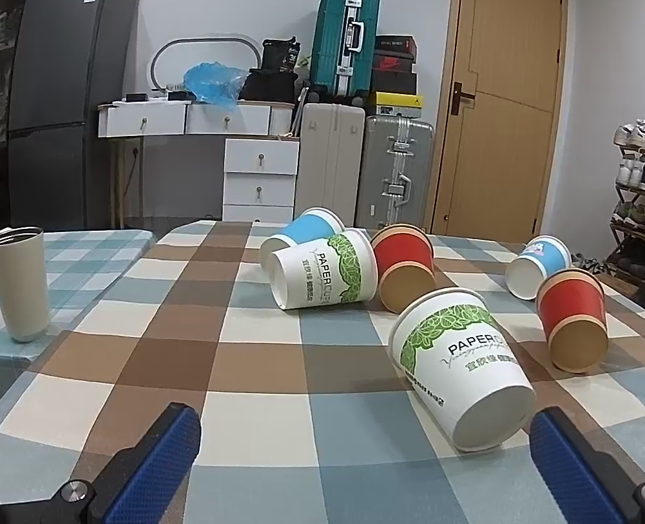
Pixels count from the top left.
How far is point (99, 157) away from the checked counter at (271, 506) in m? Answer in JSON.
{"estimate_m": 2.51}

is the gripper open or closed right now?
it's open, with its two fingers spread wide apart.

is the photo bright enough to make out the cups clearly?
yes, the scene is well lit and the cups are easy to see.

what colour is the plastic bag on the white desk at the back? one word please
blue

Point (586, 191): less than 4.1 m from camera? Answer in JSON.
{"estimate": true}

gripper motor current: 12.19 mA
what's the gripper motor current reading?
12.19 mA

